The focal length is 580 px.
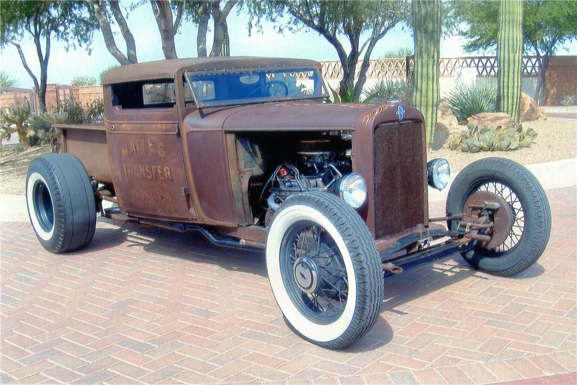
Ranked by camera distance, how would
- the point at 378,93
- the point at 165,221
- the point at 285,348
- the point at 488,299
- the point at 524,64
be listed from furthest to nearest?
the point at 524,64, the point at 378,93, the point at 165,221, the point at 488,299, the point at 285,348

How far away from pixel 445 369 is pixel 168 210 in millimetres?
2598

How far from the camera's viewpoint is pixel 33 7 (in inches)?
568

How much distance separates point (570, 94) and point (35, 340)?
2544 cm

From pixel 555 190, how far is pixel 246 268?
4.66 meters

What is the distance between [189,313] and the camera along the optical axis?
3.95m

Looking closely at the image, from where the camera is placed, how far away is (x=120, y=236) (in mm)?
6082

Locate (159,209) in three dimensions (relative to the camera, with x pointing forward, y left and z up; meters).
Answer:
(4.80, 1.07, -0.14)

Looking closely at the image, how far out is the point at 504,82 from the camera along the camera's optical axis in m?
11.2

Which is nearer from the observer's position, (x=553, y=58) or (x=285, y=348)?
(x=285, y=348)

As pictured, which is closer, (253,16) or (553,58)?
(253,16)

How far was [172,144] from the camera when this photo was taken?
4.50 metres

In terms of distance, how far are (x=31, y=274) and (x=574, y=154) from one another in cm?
831

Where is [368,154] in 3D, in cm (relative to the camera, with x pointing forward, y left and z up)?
(357, -49, 24)

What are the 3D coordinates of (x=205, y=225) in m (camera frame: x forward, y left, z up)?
(4.69, 0.68, -0.27)

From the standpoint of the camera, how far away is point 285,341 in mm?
3455

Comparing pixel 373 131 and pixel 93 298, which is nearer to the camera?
pixel 373 131

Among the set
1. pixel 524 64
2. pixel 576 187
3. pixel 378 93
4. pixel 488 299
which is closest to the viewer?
pixel 488 299

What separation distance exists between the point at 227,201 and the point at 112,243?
82.8 inches

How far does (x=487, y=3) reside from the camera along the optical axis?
82.8 feet

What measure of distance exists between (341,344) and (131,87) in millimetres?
3299

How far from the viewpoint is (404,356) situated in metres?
3.20

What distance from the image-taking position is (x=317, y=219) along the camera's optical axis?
326 centimetres
